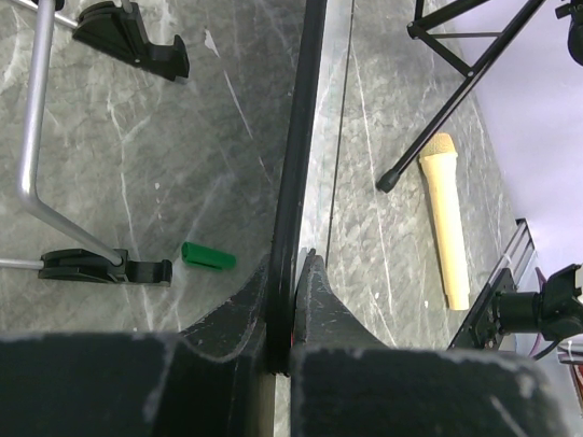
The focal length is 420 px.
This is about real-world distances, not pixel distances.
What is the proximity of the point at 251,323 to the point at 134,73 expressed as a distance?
10.30 inches

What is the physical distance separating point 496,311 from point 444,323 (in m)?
0.15

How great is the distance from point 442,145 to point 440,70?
0.21m

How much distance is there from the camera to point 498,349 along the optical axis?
2.110 ft

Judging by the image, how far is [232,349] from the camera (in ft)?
0.23

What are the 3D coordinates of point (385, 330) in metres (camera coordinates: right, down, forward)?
(0.101, 0.121, 0.449)

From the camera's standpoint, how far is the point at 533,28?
728 mm

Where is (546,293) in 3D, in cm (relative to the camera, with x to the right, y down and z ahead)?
(37.0, 10.9, 59.3)

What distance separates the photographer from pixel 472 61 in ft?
2.65

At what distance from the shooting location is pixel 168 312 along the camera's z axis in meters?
0.28

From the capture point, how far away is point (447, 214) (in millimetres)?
546

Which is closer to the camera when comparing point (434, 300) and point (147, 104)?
point (147, 104)

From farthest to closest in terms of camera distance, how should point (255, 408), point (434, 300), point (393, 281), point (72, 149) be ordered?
point (434, 300)
point (393, 281)
point (72, 149)
point (255, 408)

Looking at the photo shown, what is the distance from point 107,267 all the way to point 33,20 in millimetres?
157

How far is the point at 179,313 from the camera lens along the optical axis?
0.29 m

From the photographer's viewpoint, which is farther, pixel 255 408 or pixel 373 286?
pixel 373 286

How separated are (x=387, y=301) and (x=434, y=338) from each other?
0.363 ft

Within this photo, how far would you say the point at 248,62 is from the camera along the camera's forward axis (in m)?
0.37

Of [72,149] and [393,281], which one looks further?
[393,281]

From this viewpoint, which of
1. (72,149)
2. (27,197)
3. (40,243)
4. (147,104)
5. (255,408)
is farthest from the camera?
(147,104)

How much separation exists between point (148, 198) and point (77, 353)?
0.27 m

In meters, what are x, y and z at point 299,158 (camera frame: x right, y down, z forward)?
(0.002, -0.014, 0.102)

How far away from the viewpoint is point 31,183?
0.411 ft
